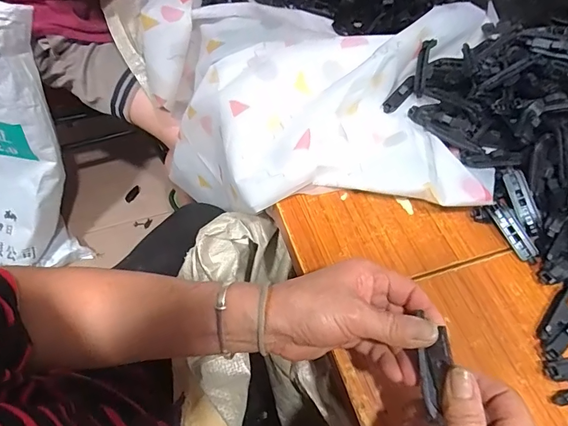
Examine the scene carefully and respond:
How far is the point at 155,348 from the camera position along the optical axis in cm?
32.2

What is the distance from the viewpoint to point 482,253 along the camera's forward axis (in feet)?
1.441

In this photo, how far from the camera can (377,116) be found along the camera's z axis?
53.1cm

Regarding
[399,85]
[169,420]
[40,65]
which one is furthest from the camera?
[40,65]

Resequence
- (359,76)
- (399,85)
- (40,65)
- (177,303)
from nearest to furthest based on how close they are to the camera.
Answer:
(177,303), (359,76), (399,85), (40,65)

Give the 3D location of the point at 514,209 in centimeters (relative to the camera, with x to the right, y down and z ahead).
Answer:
(24.3, -0.4, 44.6)

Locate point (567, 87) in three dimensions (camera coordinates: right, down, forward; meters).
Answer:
(0.316, -0.141, 0.472)

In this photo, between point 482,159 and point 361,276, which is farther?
point 482,159

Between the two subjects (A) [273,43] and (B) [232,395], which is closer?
(B) [232,395]

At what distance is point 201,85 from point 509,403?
502 mm

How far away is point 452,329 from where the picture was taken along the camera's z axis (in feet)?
1.303

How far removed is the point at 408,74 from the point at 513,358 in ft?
1.182

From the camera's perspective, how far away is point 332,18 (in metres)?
0.616

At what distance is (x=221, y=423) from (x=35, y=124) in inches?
25.11

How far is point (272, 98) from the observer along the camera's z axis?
0.511 m

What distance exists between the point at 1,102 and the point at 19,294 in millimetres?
512

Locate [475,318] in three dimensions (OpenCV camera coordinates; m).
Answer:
(0.183, 0.101, 0.405)

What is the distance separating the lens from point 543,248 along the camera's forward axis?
0.434 meters

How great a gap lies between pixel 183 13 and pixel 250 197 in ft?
0.998

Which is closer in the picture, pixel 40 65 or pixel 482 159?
pixel 482 159

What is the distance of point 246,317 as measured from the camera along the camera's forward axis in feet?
0.986

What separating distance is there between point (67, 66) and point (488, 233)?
722 millimetres

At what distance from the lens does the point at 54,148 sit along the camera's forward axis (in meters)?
0.765
